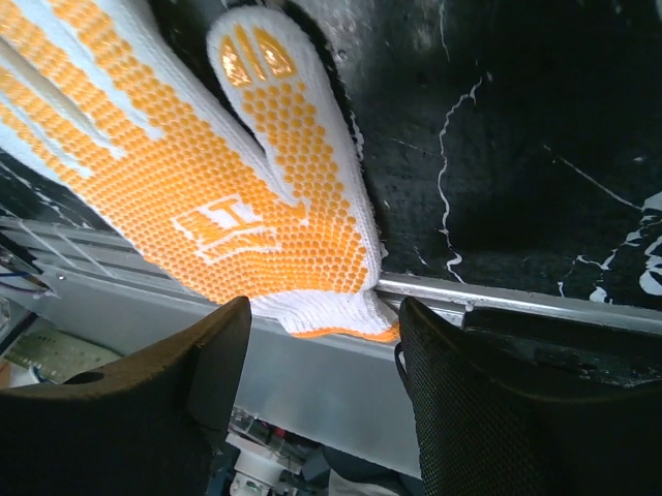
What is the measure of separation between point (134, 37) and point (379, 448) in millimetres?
536

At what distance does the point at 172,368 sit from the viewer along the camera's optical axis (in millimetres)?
80

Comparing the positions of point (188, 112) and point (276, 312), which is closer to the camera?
point (188, 112)

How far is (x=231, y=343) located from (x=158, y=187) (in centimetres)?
7.9

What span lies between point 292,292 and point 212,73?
0.107 meters

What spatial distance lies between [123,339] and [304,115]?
1.920 feet

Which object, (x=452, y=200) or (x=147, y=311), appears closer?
(x=452, y=200)

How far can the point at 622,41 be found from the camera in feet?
0.253

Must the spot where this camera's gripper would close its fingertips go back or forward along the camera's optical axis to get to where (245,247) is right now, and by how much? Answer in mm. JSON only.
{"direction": "forward", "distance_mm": 36}

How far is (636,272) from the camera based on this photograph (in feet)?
0.405

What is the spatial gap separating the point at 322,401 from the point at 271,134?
35.0cm

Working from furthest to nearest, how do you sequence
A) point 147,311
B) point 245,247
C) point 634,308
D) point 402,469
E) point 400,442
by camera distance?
point 402,469, point 400,442, point 147,311, point 245,247, point 634,308

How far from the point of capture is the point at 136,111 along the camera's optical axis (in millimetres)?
128

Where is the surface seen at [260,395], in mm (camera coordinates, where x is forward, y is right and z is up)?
(527, -93, -186)

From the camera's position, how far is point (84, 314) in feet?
1.775

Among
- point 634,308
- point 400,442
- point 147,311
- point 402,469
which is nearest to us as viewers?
point 634,308

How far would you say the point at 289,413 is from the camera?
1.852 feet

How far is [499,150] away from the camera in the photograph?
107mm

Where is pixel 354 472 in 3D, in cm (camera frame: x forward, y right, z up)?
(89.3, 5.0, -48.9)

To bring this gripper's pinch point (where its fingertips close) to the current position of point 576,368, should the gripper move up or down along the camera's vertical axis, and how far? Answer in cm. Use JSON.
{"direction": "down", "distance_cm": 3.0}

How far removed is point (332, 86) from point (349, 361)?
0.214m

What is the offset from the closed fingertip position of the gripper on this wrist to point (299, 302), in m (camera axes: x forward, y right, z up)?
(0.057, -0.014, -0.006)

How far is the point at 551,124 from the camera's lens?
0.314 ft

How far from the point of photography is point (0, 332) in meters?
0.701

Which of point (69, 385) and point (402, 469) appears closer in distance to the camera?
point (69, 385)

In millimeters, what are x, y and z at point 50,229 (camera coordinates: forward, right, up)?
(306, -215, 17)

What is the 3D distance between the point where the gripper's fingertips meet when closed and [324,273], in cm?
2.3
